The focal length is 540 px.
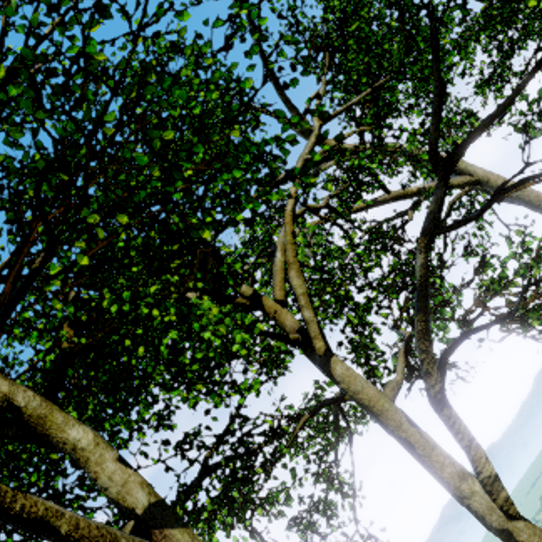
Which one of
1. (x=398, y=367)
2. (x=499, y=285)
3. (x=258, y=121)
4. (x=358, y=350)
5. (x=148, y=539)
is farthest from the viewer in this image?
(x=358, y=350)

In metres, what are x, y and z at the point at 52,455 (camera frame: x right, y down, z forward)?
(-4.33, 3.59, 10.35)

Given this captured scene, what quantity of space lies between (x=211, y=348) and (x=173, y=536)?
2.42 m

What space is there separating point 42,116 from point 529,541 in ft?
28.1

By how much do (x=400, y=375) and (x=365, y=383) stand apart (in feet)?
2.60

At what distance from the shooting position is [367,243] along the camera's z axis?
50.2 feet

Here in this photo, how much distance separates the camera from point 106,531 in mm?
5492

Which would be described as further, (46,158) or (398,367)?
(398,367)

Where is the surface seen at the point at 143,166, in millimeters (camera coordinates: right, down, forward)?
(-1419, -1155, 5646)

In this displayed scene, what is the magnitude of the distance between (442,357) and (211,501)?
5.49 metres

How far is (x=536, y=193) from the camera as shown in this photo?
966 inches

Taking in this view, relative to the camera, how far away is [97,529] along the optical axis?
5457 mm

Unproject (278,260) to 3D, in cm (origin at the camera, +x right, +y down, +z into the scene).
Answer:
(10, -30, 1267)

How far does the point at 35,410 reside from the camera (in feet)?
22.5

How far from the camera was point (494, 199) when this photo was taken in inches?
291

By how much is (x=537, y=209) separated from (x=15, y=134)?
24147mm

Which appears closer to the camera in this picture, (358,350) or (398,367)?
(398,367)

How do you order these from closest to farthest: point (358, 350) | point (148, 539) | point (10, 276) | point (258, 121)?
point (10, 276) < point (148, 539) < point (258, 121) < point (358, 350)

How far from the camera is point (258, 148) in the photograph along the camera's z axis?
6103mm

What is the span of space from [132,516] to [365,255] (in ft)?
33.1

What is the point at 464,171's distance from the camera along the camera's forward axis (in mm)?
26075

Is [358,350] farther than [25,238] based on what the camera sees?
Yes

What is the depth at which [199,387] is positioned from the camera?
9875 mm
